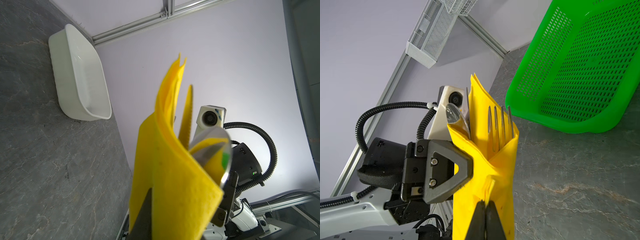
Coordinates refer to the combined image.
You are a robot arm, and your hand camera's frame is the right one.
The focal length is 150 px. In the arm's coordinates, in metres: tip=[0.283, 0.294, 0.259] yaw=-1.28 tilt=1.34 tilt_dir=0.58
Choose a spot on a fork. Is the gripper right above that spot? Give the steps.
Fork: pixel (496, 123)
Where the gripper would land: (618, 239)
Error right in the image ≈ 0.022 m (measured in the arm's xy plane; from this camera angle, the point appears left of the landing spot)
Error up in the image ≈ 0.053 m
Image right, in the arm's axes = (cos(yaw), sin(yaw)) = (cos(-1.28), sin(-1.28)) = (0.287, -0.958)
Image up, in the arm's axes = (-sin(yaw), cos(yaw)) = (0.958, 0.287)
Move = error right × image right + error up × image up = 0.022 × (0.287, -0.958) + 0.053 × (0.958, 0.287) = (0.057, -0.006) m
Goal = tip + move = (0.283, 0.294) + (0.057, -0.006) = (0.340, 0.288) m
Distance to move = √(0.057² + (-0.006)²) = 0.057 m
Lined up (within 0.02 m)? 0.057 ≥ 0.02, so no
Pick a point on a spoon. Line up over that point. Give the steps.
Spoon: pixel (456, 117)
Where the gripper would land: (618, 239)
Error right in the image ≈ -0.015 m
Error up in the image ≈ 0.078 m
Image right, in the arm's axes = (cos(yaw), sin(yaw)) = (cos(-1.28), sin(-1.28)) = (0.287, -0.958)
Image up, in the arm's axes = (-sin(yaw), cos(yaw)) = (0.958, 0.287)
Move = error right × image right + error up × image up = -0.015 × (0.287, -0.958) + 0.078 × (0.958, 0.287) = (0.070, 0.037) m
Goal = tip + move = (0.283, 0.294) + (0.070, 0.037) = (0.353, 0.331) m
Distance to move = √(0.070² + 0.037²) = 0.079 m
Already lined up (within 0.02 m)? 0.079 ≥ 0.02, so no
